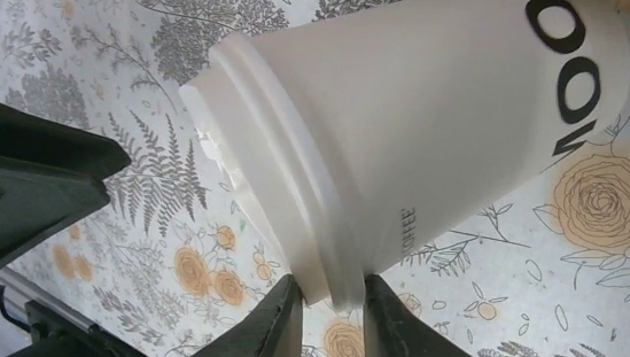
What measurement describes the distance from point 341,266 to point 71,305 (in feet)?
1.671

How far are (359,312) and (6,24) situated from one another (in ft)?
1.365

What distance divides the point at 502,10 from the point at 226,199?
23.2 cm

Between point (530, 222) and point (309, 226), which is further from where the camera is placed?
point (530, 222)

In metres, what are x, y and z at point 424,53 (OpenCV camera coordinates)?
(0.029, -0.032, 0.131)

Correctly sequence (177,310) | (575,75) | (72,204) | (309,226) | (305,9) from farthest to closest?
(177,310) > (305,9) > (72,204) > (575,75) > (309,226)

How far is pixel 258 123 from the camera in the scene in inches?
4.55

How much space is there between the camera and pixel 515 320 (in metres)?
0.230

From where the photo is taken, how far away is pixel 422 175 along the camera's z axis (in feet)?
0.419

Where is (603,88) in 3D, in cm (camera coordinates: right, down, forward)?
(9.5, -2.9, 16.1)

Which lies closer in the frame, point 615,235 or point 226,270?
point 615,235

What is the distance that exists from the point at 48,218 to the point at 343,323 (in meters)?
0.176

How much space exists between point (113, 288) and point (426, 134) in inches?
16.57

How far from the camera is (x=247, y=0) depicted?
28.9cm

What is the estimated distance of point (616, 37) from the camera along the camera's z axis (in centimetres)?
16.7

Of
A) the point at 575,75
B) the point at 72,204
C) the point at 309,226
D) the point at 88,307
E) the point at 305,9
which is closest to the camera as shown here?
the point at 309,226

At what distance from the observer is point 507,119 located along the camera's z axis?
14.0cm

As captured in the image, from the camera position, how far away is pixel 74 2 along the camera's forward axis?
39.5cm

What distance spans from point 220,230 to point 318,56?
9.62 inches

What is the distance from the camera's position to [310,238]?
12.1 cm

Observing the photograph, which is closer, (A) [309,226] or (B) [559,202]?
(A) [309,226]

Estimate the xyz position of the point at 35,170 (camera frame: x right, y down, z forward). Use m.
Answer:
(-0.101, -0.003, 0.184)

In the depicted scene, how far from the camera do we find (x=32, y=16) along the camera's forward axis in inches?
17.20
